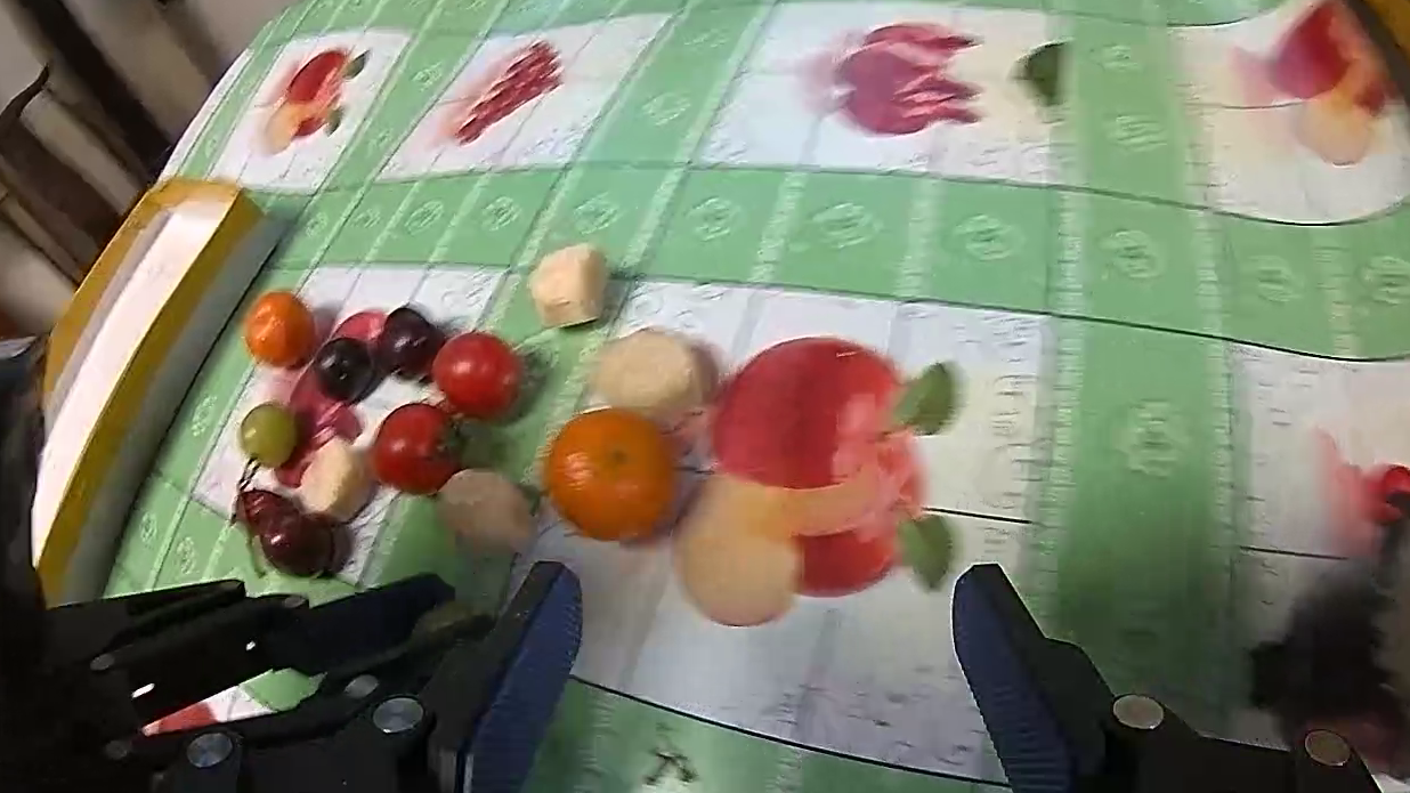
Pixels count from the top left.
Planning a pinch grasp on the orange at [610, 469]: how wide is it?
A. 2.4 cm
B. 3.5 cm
B
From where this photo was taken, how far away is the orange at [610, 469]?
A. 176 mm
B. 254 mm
A
